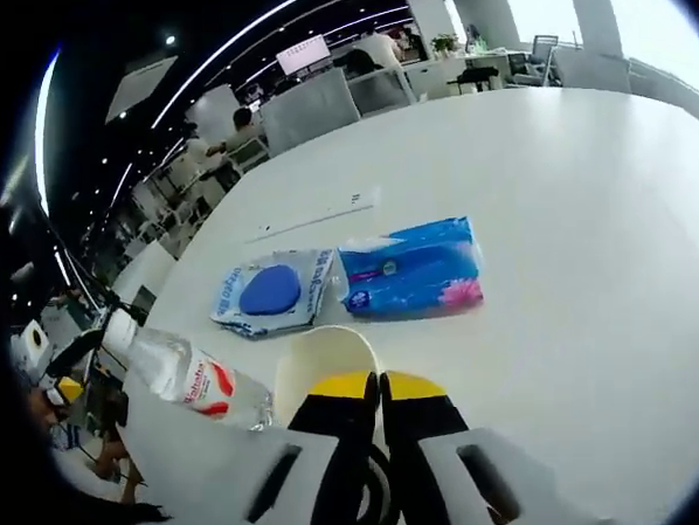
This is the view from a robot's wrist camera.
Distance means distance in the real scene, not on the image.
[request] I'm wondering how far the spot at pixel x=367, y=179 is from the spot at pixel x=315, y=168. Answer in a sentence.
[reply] Taking depth into account, the spot at pixel x=315, y=168 and the spot at pixel x=367, y=179 are 241 millimeters apart.
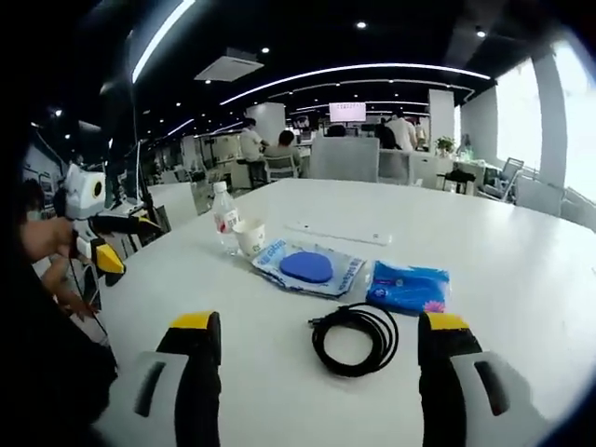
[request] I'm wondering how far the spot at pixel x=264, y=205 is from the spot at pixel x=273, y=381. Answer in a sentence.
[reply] Taking depth into account, the spot at pixel x=273, y=381 and the spot at pixel x=264, y=205 are 689 millimeters apart.
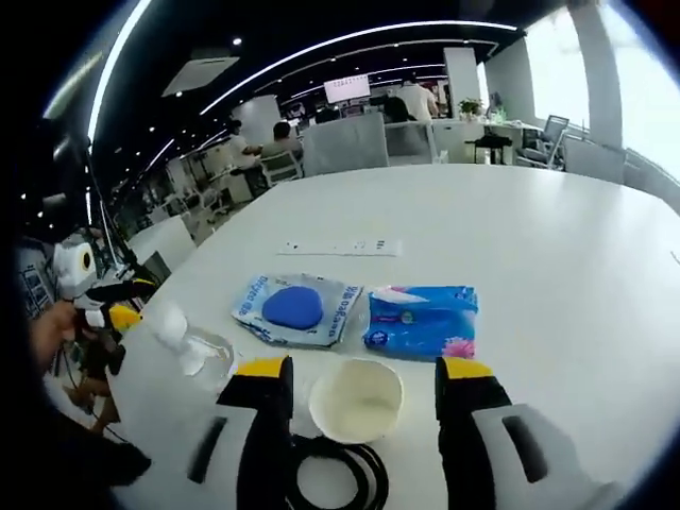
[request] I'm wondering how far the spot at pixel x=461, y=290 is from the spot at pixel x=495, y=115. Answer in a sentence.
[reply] Taking depth into account, the spot at pixel x=495, y=115 and the spot at pixel x=461, y=290 are 3286 millimeters apart.
